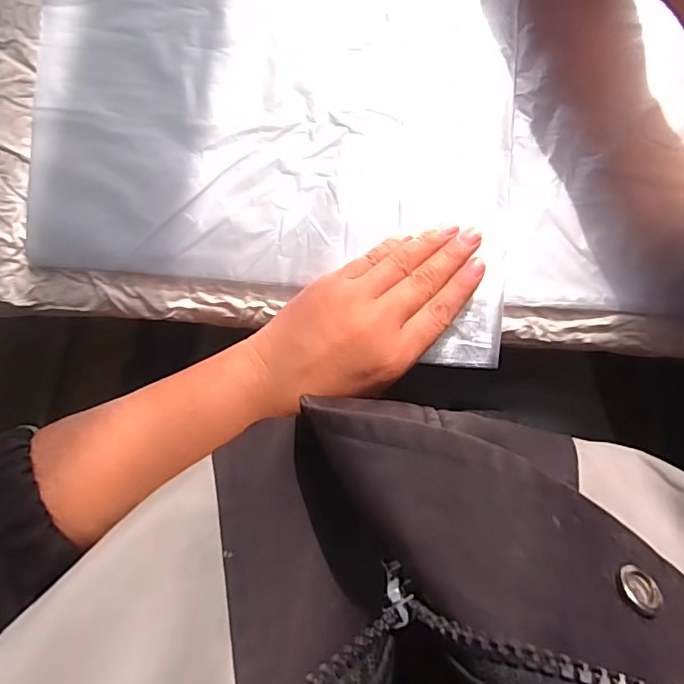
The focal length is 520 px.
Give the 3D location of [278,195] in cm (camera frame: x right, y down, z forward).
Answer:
(-3.8, -8.9, 30.2)

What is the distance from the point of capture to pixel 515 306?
0.311m

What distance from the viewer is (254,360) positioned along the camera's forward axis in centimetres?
27.9

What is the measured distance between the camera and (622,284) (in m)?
0.305

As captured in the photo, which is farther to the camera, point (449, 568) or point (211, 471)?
point (211, 471)

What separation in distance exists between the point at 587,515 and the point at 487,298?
17.1 centimetres

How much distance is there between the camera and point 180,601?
0.191 metres

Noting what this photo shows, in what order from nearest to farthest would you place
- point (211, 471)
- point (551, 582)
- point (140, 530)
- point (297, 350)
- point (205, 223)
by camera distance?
point (551, 582), point (140, 530), point (211, 471), point (297, 350), point (205, 223)

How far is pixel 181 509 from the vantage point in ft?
0.693

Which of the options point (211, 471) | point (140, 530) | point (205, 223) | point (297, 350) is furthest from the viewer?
point (205, 223)

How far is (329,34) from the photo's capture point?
0.937ft

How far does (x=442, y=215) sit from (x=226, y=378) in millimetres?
152

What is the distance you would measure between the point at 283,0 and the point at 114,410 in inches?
9.83

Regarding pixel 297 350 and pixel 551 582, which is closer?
pixel 551 582

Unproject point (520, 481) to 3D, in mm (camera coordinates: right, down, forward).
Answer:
(49, 36, 151)

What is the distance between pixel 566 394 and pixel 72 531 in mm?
351

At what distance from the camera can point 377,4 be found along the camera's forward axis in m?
0.283

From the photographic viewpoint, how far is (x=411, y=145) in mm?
295

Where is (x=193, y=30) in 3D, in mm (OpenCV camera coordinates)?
(-90, -188, 289)

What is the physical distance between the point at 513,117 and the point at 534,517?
0.778 feet

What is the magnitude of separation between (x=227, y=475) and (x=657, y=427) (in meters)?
0.413

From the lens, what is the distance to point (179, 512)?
210 millimetres
